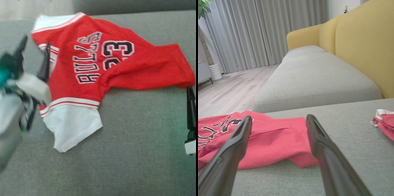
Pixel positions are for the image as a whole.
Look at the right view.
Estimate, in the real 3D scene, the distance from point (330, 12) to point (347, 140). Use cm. Approx. 337.1 cm
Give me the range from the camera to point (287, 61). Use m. Approx. 1.318 m
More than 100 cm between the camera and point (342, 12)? Yes
